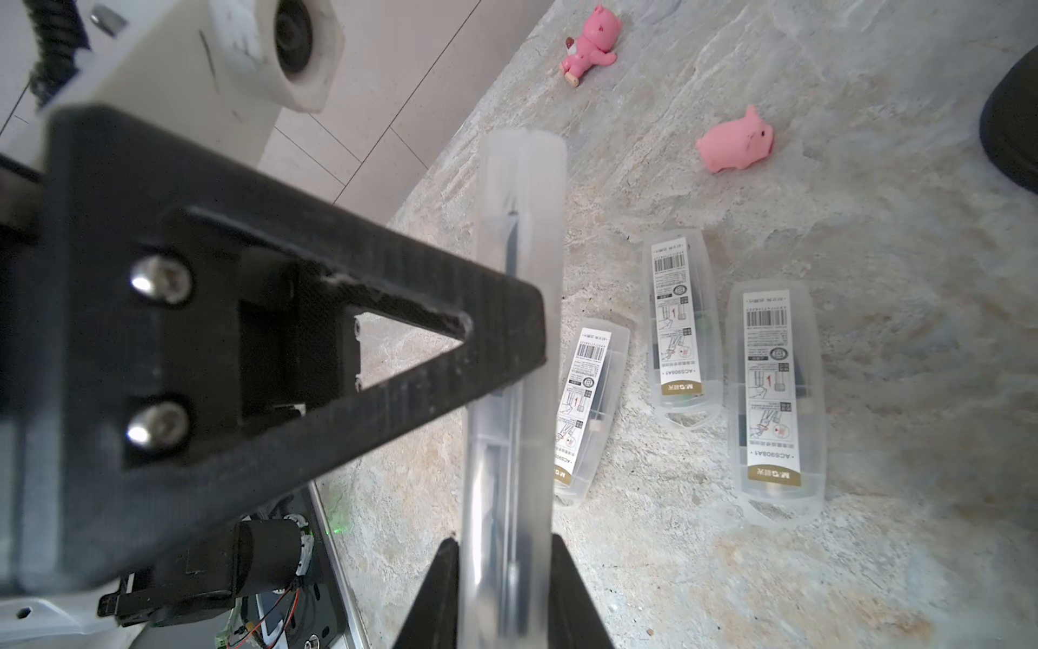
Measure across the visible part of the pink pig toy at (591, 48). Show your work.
Physical size ~ 4.2 cm
Edge pixels: (578, 38), (611, 64)
Size in the image = sqrt((611 - 578)**2 + (64 - 38)**2) = 42 px
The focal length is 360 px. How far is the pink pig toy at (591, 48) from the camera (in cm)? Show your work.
Depth = focal length * physical size / size in the image = 360 * 4.2 / 42 = 36.0 cm
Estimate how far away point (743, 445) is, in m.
0.223
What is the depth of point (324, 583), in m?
0.359
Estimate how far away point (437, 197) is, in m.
0.492
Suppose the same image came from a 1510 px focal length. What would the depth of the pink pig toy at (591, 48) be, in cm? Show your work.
Depth = focal length * physical size / size in the image = 1510 * 4.2 / 42 = 151.0 cm
